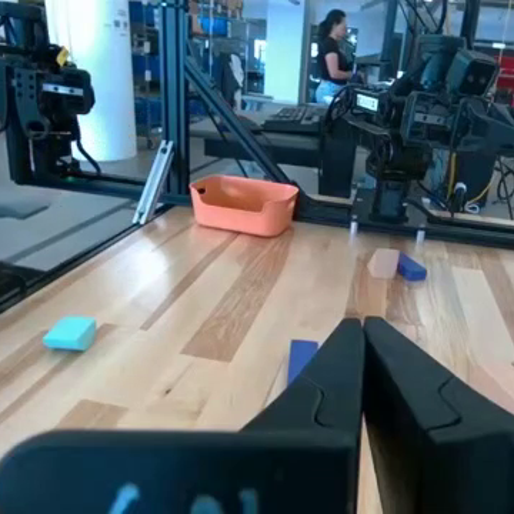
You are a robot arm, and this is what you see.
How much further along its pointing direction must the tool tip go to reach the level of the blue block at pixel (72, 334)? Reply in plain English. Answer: The fingertips would draw even with the blue block at pixel (72, 334) after a forward move of 25.2 centimetres.
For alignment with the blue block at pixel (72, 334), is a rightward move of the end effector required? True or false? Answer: False.
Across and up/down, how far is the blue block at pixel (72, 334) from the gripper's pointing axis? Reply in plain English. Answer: The in-plane displacement from the gripper axis to the blue block at pixel (72, 334) amounts to 21.9 centimetres to the left and 14.5 centimetres down.
